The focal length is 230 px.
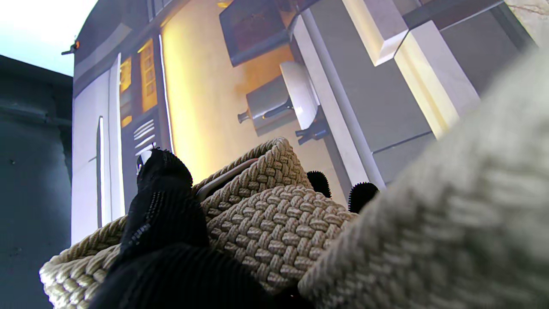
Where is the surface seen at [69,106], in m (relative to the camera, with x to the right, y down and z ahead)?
(-1.602, -0.454, 1.868)

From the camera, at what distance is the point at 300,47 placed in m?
0.453

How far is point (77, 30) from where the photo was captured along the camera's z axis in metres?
1.001

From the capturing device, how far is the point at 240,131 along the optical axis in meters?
0.483

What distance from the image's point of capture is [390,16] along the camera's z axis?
387 mm

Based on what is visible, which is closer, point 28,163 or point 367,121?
point 367,121

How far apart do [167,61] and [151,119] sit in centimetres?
16.7

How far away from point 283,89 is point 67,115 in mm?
2142

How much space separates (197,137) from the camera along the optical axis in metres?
0.536

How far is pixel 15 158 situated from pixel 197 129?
6.058 ft

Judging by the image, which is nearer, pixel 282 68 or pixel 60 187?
pixel 282 68

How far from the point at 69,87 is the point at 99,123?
1.650 meters

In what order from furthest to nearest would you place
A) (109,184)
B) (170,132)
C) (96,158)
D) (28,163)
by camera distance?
1. (28,163)
2. (96,158)
3. (109,184)
4. (170,132)

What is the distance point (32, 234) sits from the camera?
1.495 metres

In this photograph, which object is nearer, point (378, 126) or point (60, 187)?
point (378, 126)

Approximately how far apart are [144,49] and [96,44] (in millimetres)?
351

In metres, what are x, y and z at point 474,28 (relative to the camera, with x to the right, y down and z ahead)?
(0.301, -0.196, 0.336)

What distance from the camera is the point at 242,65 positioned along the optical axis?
51.0 centimetres

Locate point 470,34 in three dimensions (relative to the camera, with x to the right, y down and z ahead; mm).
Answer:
(295, -186, 337)

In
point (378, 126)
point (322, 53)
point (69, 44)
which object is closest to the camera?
point (378, 126)

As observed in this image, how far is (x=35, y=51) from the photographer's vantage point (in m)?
1.502

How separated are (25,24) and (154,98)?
50.57 inches

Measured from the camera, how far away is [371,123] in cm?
37.4
